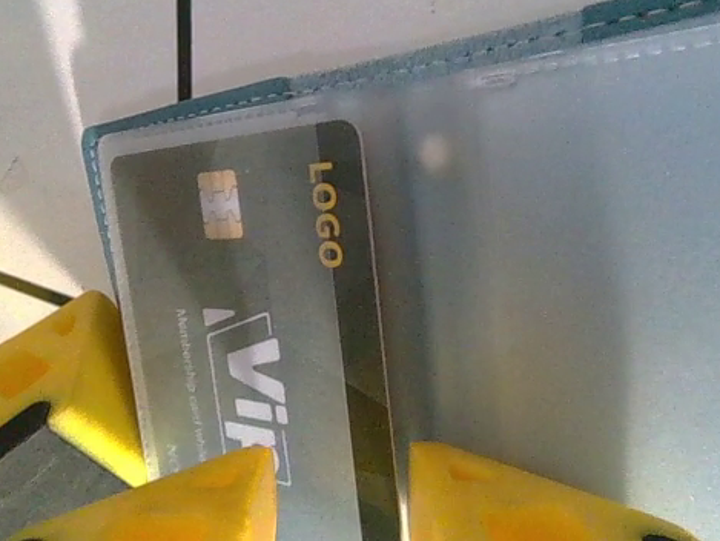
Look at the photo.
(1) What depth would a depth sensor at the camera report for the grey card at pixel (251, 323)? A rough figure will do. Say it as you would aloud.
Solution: ten centimetres
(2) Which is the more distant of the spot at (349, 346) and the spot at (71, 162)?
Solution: the spot at (71, 162)
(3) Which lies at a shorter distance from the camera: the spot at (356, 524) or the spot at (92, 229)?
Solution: the spot at (356, 524)
